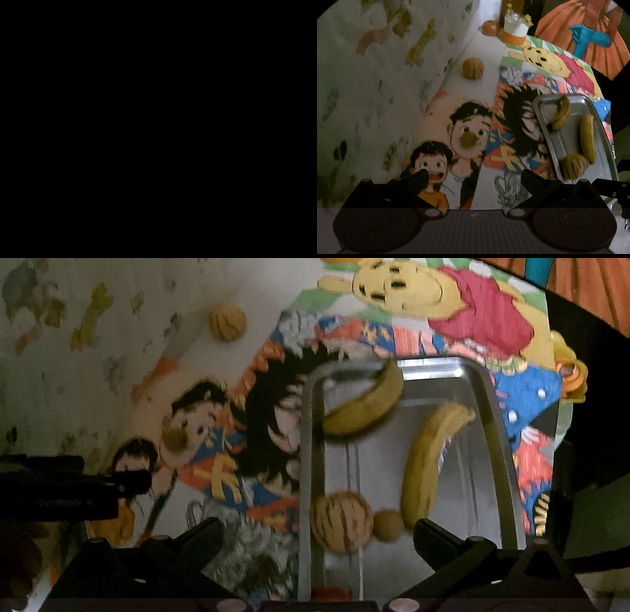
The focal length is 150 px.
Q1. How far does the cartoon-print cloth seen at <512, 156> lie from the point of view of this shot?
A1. 0.255m.

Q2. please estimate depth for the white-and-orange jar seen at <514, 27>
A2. 0.341m.

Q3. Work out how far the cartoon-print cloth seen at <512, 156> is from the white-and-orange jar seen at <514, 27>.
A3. 0.382m.

